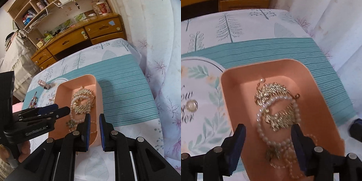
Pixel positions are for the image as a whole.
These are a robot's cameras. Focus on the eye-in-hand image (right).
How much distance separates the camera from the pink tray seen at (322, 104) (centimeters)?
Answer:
16.0 cm
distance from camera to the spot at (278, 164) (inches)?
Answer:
5.7 in
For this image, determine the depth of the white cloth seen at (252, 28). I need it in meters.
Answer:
0.263 m
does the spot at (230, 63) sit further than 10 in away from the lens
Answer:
no
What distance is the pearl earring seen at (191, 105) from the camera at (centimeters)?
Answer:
15.5 cm
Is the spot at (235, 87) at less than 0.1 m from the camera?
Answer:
no
